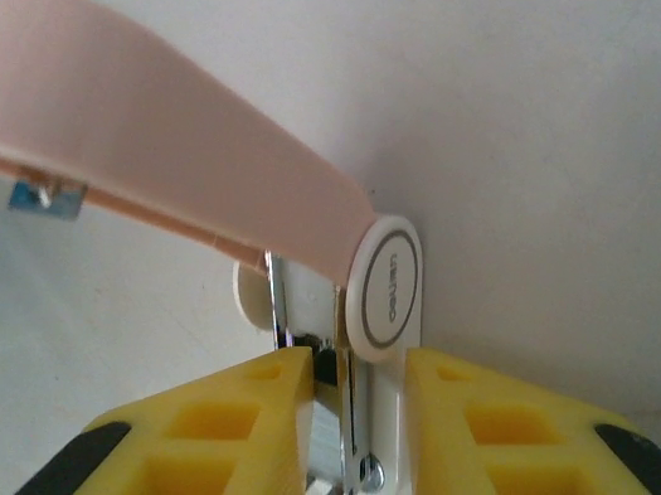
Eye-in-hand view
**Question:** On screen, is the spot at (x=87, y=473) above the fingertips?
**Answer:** no

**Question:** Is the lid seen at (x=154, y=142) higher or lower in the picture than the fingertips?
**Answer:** higher

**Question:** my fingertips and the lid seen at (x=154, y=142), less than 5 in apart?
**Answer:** yes

